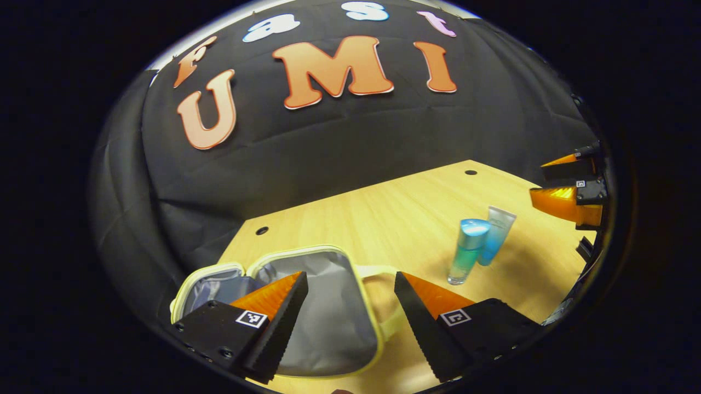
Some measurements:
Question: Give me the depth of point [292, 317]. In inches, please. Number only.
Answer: 3

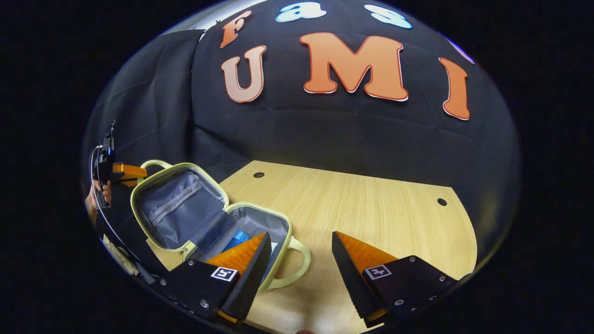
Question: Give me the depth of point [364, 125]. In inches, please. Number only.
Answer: 19

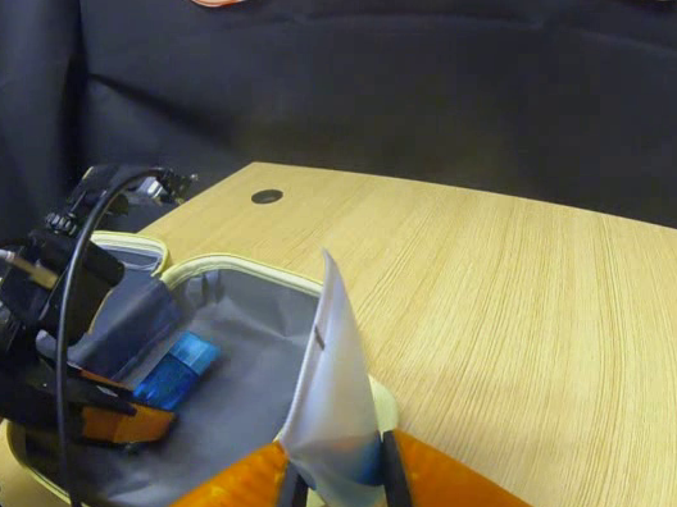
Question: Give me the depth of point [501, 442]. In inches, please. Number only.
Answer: 11

